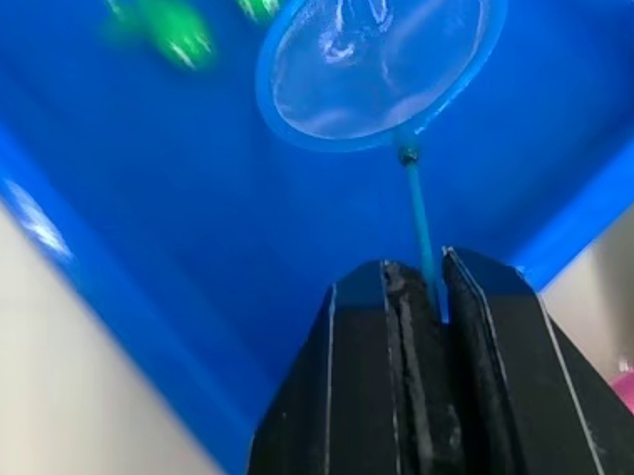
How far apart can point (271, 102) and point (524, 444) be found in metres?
0.15

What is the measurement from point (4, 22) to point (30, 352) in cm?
10.7

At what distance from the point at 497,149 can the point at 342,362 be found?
15.5cm

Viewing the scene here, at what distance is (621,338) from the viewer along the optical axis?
0.638ft

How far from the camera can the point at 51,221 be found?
151mm

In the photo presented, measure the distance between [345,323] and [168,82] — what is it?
0.16 metres

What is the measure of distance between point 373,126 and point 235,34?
6.5 cm

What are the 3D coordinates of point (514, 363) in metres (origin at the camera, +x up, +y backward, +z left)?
(-0.012, -0.063, -0.019)

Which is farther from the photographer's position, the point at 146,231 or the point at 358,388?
the point at 146,231

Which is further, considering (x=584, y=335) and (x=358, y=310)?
(x=584, y=335)

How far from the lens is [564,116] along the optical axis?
0.672 ft

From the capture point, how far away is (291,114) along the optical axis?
7.38 inches

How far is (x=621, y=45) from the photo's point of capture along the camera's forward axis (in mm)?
209

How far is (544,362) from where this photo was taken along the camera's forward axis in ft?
0.21

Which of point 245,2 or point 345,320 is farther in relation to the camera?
point 245,2

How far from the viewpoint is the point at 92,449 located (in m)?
0.20

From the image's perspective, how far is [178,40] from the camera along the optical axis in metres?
0.21

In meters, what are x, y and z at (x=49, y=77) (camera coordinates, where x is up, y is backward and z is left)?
(0.051, -0.214, 0.085)

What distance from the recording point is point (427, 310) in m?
0.08

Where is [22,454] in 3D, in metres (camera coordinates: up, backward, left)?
(-0.064, -0.204, 0.087)
